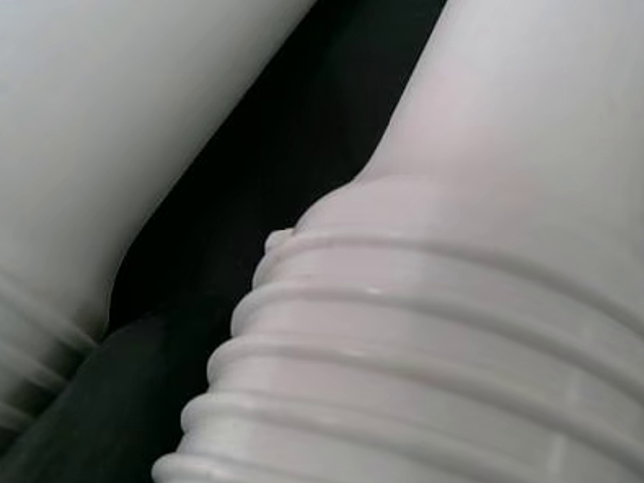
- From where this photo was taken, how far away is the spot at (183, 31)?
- 9.1 centimeters
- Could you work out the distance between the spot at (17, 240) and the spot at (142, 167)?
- 1.9 centimeters
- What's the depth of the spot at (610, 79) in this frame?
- 7.5 centimeters
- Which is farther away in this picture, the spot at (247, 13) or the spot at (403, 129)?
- The spot at (247, 13)
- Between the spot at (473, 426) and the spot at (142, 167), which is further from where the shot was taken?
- The spot at (142, 167)
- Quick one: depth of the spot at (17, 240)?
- 7.2 centimeters
